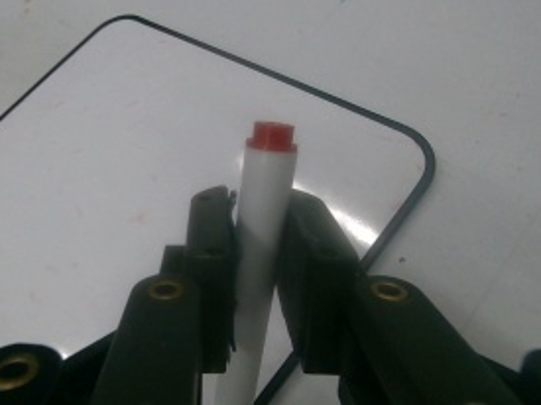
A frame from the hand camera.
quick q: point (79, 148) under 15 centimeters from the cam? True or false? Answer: false
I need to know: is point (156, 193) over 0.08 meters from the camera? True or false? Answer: true
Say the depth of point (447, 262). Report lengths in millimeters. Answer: 152 millimeters
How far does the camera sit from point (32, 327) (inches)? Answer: 6.2 inches
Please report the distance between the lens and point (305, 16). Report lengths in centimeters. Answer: 22.5 centimeters
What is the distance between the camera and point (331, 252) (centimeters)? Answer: 7.7 centimeters
